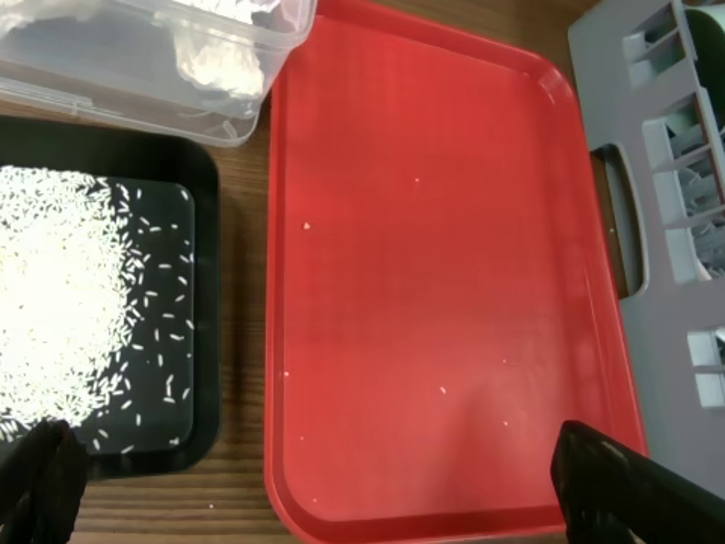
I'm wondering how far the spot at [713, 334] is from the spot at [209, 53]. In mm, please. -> 399
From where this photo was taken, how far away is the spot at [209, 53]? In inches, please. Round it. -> 10
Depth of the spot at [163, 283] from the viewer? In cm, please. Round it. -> 29
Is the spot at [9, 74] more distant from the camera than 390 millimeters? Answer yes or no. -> No
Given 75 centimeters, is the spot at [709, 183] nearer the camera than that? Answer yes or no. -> Yes
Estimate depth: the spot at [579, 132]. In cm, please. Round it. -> 47
